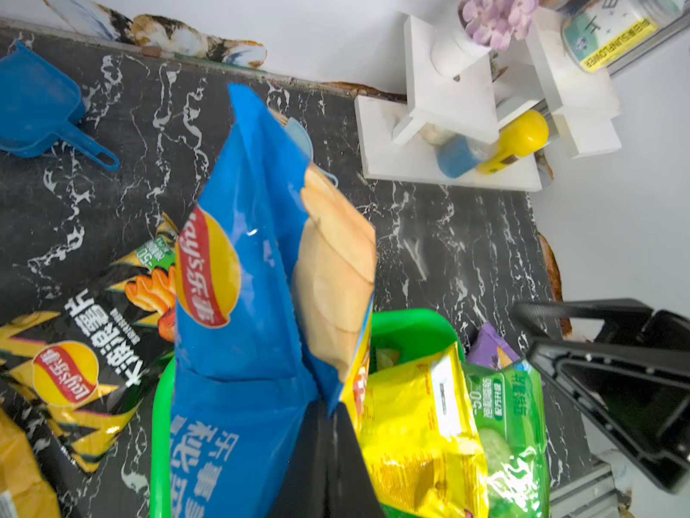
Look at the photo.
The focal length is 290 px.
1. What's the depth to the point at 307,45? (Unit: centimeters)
~47.0 centimeters.
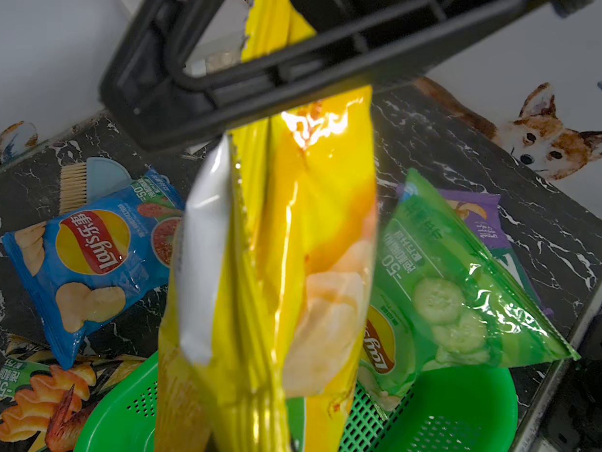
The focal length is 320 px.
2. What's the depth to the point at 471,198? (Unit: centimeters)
~54.6 centimeters.
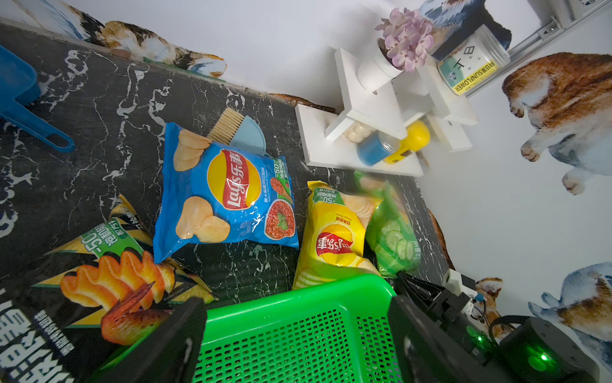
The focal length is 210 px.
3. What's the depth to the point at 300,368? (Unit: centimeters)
~31.6 centimeters.
